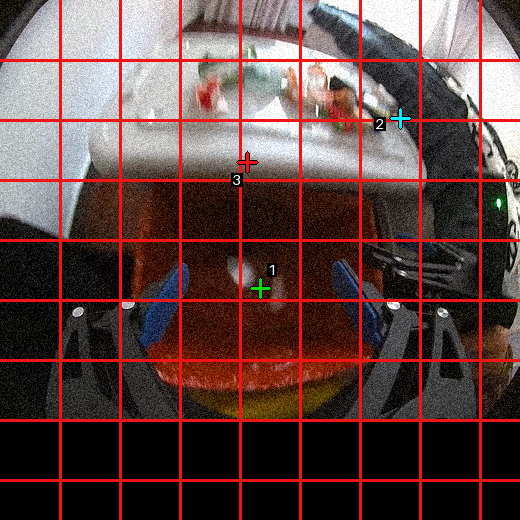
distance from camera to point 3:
8.7 inches.
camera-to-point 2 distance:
16.3 inches.
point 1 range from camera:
18.9 inches.
